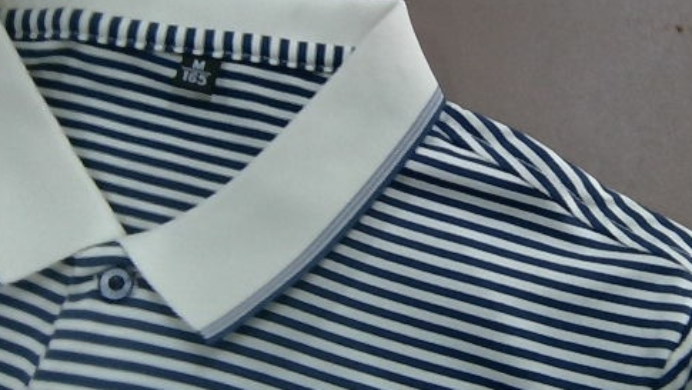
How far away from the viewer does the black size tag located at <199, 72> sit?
roughly 239 mm
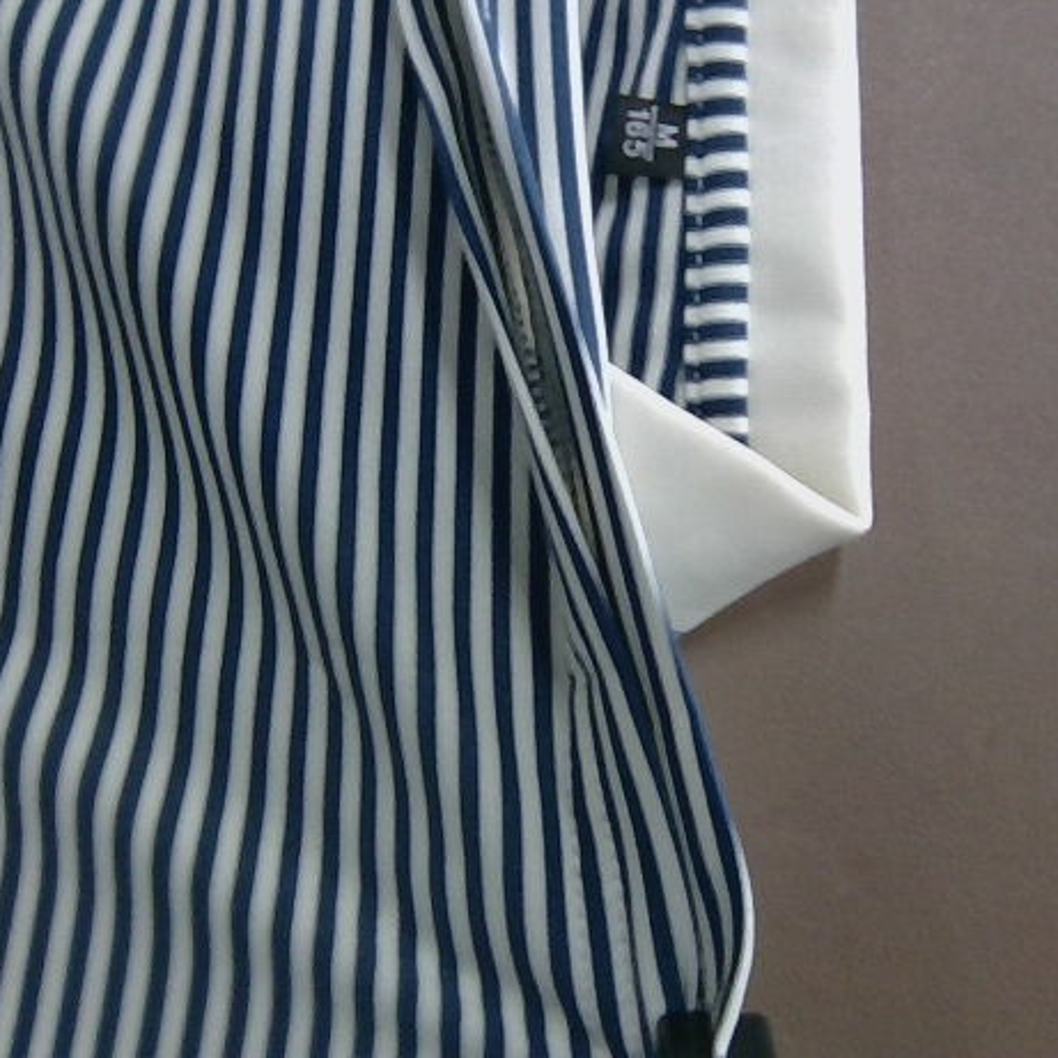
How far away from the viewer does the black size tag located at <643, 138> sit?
roughly 187 mm
